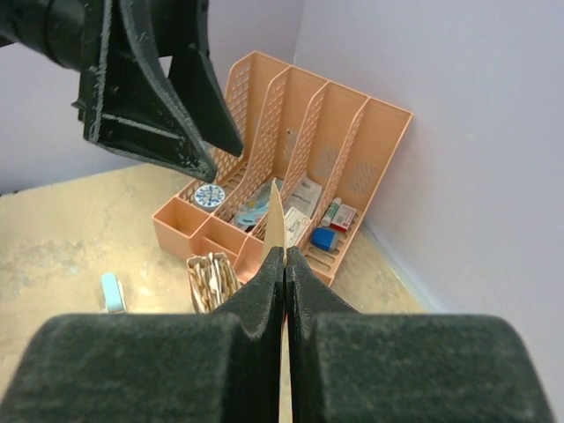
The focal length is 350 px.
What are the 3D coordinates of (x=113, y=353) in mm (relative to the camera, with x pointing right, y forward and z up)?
(-16, 32, -13)

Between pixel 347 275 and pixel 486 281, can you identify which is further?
pixel 347 275

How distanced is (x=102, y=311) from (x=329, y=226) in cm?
45.8

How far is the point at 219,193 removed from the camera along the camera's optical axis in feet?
2.23

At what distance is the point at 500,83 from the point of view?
46.8cm

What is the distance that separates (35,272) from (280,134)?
20.93 inches

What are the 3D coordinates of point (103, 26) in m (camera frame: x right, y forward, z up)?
(-0.099, 0.183, 0.101)

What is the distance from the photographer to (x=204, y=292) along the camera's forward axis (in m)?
0.48

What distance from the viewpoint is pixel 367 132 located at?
65.2cm

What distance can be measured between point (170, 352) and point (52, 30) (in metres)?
0.26

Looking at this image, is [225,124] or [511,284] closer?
[225,124]

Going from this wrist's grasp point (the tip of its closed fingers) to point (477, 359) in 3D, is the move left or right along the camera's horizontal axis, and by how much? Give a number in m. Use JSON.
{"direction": "right", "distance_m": 0.019}

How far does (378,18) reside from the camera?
61.0cm

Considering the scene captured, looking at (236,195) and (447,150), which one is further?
(236,195)

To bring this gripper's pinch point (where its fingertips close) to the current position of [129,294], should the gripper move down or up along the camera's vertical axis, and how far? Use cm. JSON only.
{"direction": "down", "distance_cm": 12.1}

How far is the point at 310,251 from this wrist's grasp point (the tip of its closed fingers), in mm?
564

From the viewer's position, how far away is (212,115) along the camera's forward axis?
0.908 feet

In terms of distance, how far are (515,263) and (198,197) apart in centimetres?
54.9

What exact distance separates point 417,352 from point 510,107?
1.796ft

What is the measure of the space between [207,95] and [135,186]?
563mm

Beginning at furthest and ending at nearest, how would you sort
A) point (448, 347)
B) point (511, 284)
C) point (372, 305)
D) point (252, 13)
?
point (252, 13)
point (372, 305)
point (511, 284)
point (448, 347)

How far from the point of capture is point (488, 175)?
0.52 m

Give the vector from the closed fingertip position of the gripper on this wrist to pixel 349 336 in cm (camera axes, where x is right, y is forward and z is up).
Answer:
(0.7, -11.6, 0.4)

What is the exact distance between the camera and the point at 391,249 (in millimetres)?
747

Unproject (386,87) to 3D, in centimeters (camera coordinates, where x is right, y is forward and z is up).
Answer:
(18.3, 63.9, 23.8)

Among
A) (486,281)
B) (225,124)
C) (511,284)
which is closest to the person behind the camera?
(225,124)

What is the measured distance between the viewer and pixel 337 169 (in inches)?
25.56
